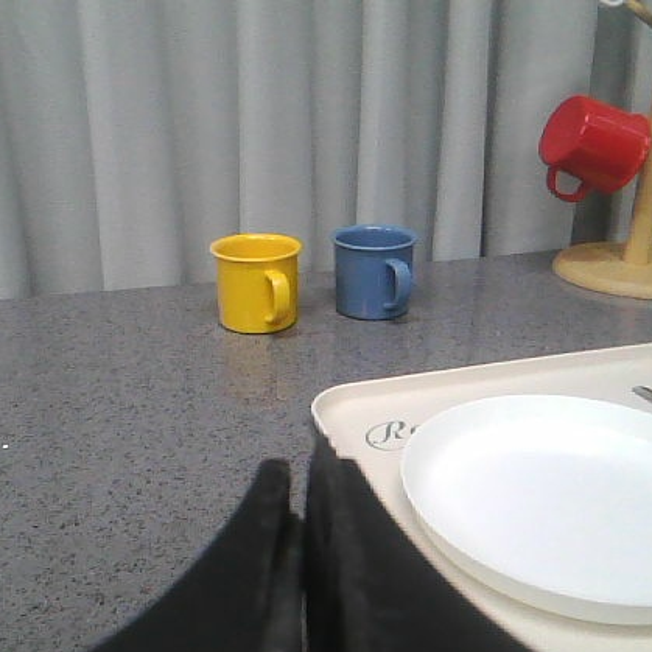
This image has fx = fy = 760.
If the camera had to dodge the white plate at (588, 509), which way should it dodge, right or left?
1) right
2) left
Answer:
2
If only the left half of the picture were blacked out, would the white plate at (588, 509) be mostly blacked out too?
1) yes
2) no
Answer:
2
